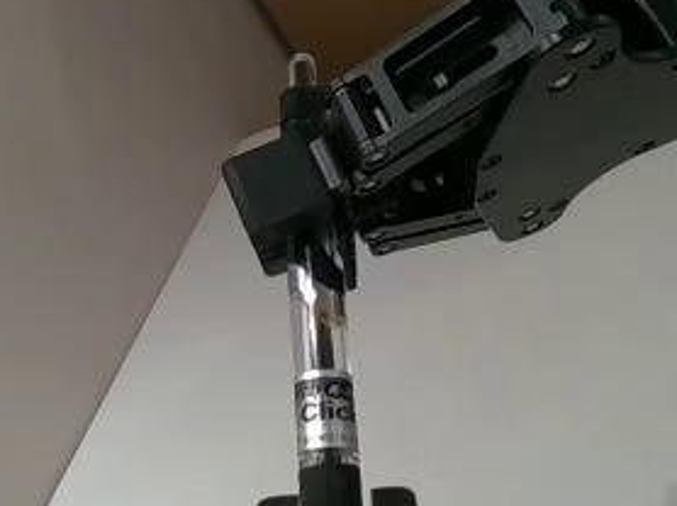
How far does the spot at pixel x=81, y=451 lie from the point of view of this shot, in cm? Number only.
60.3
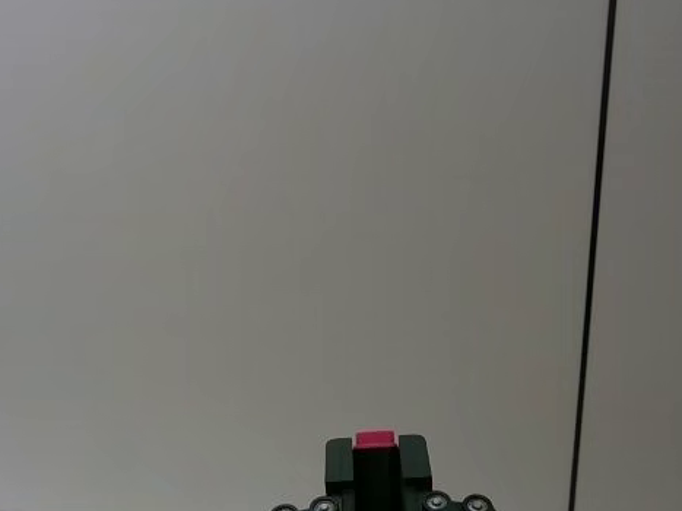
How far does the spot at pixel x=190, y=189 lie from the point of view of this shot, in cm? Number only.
40.0
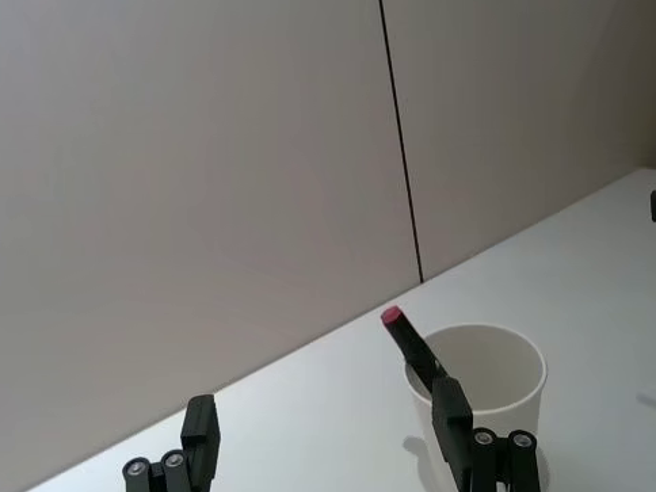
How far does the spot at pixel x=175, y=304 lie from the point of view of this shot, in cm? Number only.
48.5
